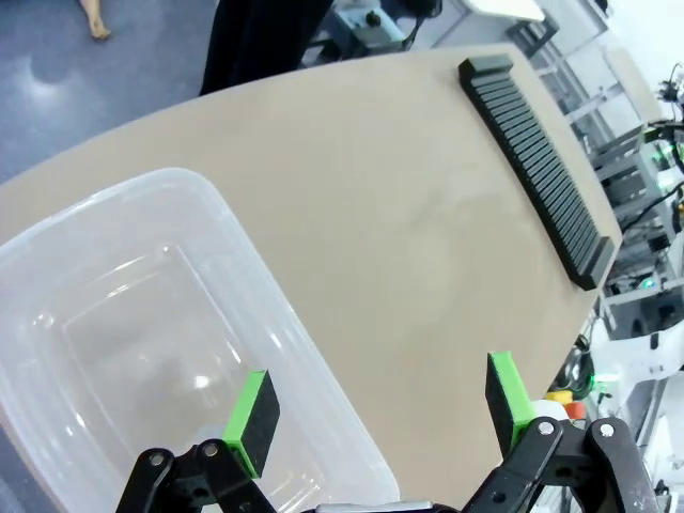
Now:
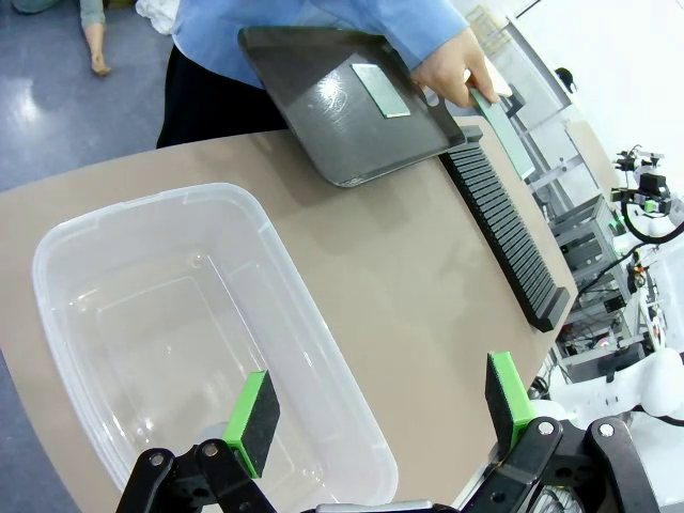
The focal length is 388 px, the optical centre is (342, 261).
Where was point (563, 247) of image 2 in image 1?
[605, 181]
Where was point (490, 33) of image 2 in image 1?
out of view
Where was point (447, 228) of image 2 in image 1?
[475, 175]
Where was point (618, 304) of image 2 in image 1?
[662, 243]
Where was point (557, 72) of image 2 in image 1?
out of view
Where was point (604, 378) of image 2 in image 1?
[648, 340]
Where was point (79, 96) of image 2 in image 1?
[81, 64]
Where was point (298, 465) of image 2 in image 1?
[296, 471]
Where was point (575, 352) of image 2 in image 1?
[618, 291]
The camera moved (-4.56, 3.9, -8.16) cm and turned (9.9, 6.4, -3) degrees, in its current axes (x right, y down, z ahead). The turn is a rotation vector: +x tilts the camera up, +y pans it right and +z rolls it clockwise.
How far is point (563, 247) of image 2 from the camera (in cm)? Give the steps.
Same point in image 1: (605, 181)
Lens distortion: too large to triangulate
Depth ≈ 241.2 cm
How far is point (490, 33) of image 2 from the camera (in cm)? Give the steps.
Same point in image 1: out of view, so can't triangulate
Depth ≈ 317.1 cm
